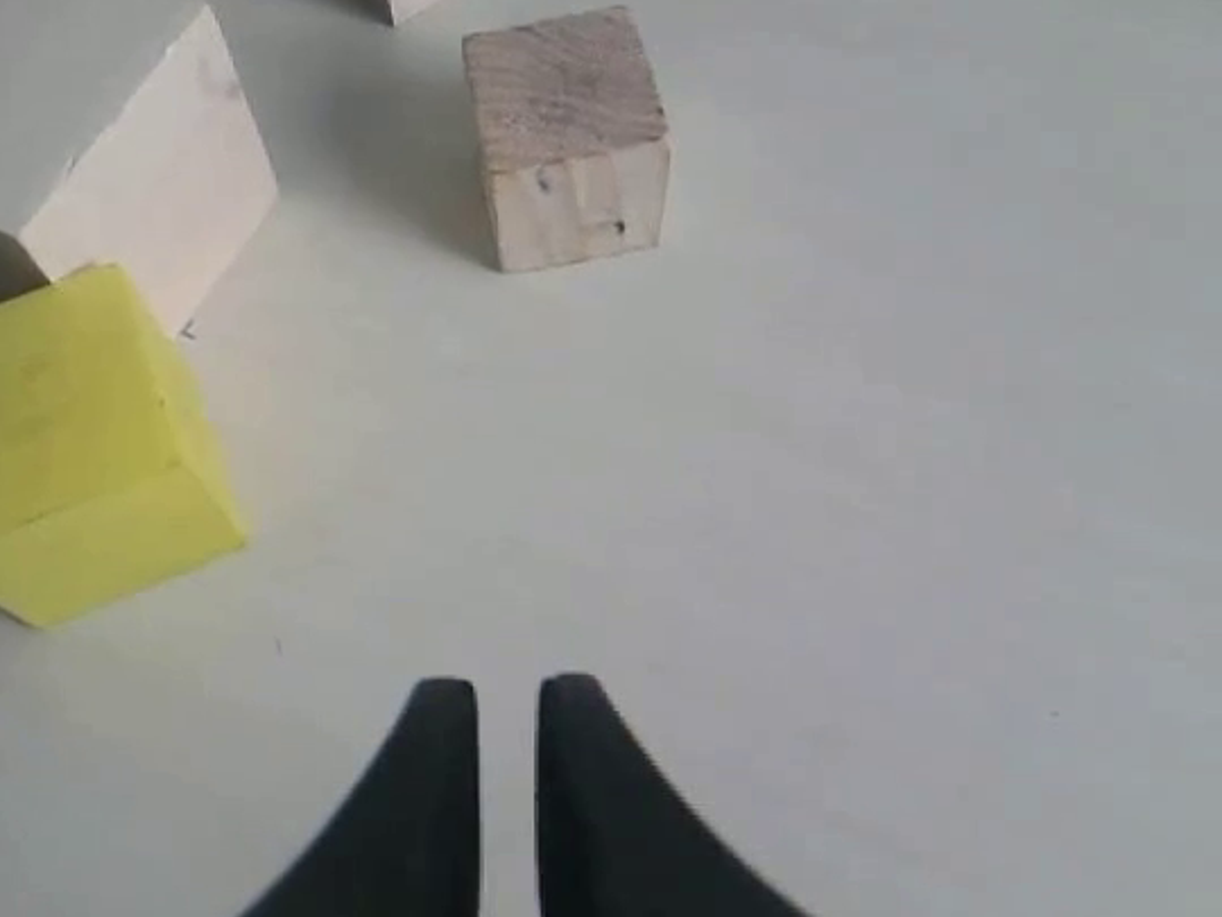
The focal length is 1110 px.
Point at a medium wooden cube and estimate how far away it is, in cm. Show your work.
Pixel: (566, 132)
Opposite edges: (551, 19), (593, 258)
Span in pixels = sqrt((593 - 551)**2 + (258 - 19)**2) = 243 px
Physical span ~ 6.8 cm
Distance from the camera = focal length * physical span / span in pixels = 1110 * 6.8 / 243 = 31.1 cm
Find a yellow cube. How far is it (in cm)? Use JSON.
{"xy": [57, 438], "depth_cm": 25.7}
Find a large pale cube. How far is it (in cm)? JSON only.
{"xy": [46, 121], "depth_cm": 27.0}
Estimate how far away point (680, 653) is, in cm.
29.1
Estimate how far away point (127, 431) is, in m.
0.257
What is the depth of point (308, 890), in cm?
7.8
